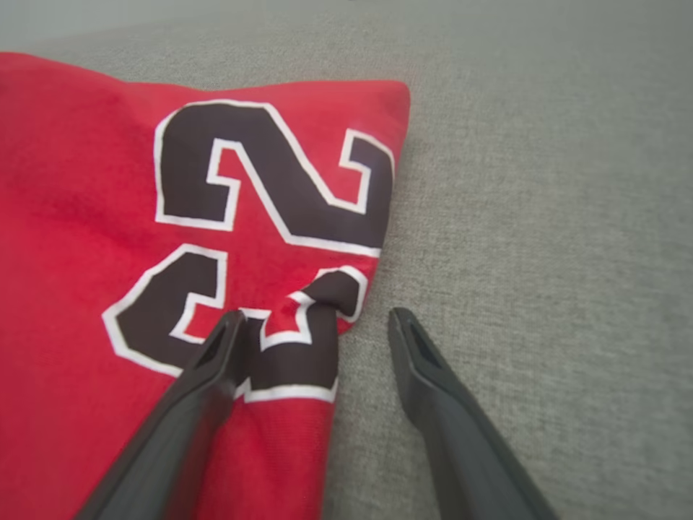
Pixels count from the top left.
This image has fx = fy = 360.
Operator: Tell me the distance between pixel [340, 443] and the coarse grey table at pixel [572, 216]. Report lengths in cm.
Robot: 9.8
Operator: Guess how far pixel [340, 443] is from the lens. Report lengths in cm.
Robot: 8.5
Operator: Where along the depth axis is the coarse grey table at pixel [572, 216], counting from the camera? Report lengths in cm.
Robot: 11.7
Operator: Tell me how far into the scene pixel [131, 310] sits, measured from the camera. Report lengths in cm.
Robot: 10.1
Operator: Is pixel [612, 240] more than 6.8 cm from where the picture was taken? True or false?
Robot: True
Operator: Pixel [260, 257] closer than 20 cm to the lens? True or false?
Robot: True
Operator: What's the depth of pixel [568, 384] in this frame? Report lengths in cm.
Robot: 8.7
